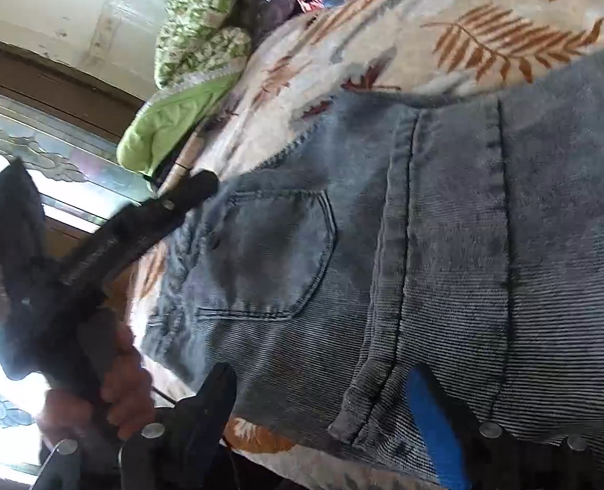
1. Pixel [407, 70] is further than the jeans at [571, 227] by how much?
My estimate is 16.2 cm.
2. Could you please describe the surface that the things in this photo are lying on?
They are lying on a soft, cream-coloured cloth or blanket with a brown and rust leaf pattern.
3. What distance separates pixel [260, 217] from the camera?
25.3 cm or so.
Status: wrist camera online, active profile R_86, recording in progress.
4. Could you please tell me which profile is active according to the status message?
The active profile is R_86.
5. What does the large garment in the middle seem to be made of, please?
It seems to be made of grey, denim-like fabric with visible stitching.
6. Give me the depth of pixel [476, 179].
I'd estimate 12.5 cm.
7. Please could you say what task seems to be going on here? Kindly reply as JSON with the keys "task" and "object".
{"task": "handling or folding clothing", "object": "grey garment"}
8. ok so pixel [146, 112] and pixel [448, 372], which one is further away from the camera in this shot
Pixel [146, 112], by depth.
